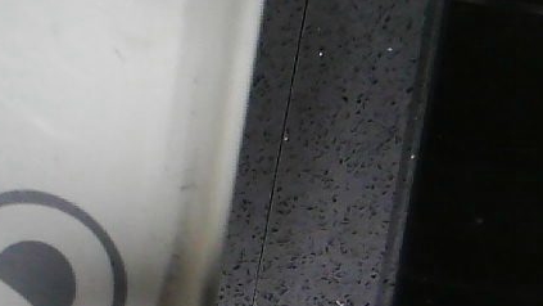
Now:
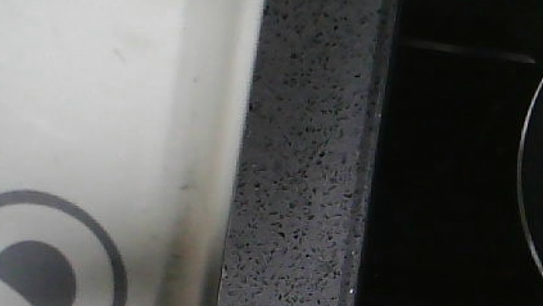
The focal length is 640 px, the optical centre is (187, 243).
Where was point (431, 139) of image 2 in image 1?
[493, 12]
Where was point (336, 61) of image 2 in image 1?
out of view
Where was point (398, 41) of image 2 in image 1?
out of view
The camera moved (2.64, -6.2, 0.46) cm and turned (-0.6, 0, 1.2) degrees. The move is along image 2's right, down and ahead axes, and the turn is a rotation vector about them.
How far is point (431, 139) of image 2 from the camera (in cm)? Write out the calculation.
Match in image 1: (493, 12)
Lens distortion: small
Corrected for the turn = (493, 12) rotated by (0.6, 0, -1.2) degrees = (489, -2)
Parallax in y = -2 - 139 = -141 px
Pixels from centre = -2 - 243 = -245 px
Depth = (focal length × move down - pixels from centre × move ahead) / parallax = (640 × (-6.2) - (-245) × 0.46) / (-141) = (-3968 - (-112.7)) / (-141) = -3855.3 / (-141) = 27.3 cm
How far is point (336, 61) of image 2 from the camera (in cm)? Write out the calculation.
Match in image 1: out of view, so can't triangulate
Estimated depth ≈ 28.7 cm
